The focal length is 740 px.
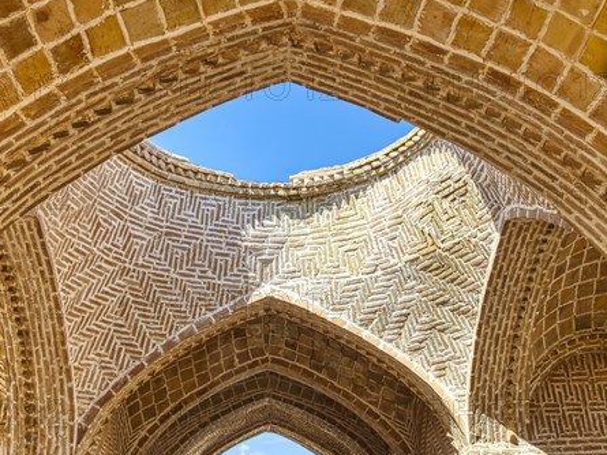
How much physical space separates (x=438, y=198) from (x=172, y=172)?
3210mm

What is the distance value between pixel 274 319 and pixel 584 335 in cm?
359

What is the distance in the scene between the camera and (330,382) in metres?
9.65

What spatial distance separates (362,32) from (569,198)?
145 centimetres

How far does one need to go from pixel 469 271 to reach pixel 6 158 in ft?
18.6

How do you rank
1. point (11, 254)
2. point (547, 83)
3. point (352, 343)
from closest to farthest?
1. point (547, 83)
2. point (11, 254)
3. point (352, 343)

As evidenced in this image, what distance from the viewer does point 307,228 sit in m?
9.35

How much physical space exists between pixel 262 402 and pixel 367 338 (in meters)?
2.83

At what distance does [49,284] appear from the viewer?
761 centimetres

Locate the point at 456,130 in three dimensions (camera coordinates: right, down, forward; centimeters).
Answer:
(87, -55, 425)

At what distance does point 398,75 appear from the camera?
4030 millimetres

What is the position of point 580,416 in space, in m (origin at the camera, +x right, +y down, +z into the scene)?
(3.02, 2.06, 8.16)

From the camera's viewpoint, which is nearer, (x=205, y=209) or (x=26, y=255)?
(x=26, y=255)

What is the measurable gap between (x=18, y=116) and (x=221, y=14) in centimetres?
109

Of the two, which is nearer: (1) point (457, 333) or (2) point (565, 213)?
(2) point (565, 213)

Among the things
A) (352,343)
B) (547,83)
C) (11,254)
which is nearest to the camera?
(547,83)

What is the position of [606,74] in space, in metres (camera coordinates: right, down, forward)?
(1.41, -0.72, 3.50)

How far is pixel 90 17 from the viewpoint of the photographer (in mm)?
3392

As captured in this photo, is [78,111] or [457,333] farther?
[457,333]

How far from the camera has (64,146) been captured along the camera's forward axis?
389 cm

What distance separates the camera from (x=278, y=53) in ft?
13.6

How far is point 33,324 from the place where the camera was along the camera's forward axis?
7.63 m

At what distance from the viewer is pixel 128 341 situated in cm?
840
